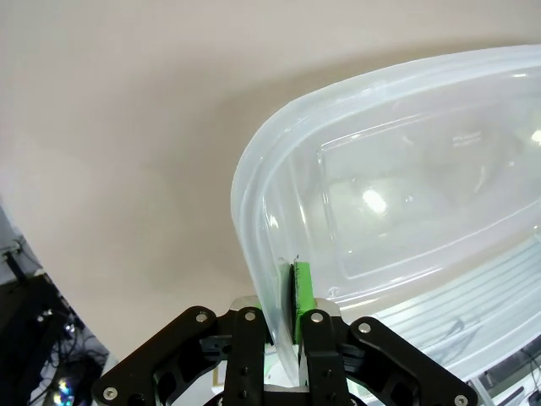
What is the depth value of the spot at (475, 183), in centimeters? The depth is 21.6 centimeters.
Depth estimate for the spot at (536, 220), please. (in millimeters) Maybe 242 millimeters.
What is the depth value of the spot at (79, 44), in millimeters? Approximately 152 millimeters.
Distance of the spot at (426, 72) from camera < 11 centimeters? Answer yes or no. no
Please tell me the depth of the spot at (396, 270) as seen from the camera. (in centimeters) Close to 24.2 centimeters.
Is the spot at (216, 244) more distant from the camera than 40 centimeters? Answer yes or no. no
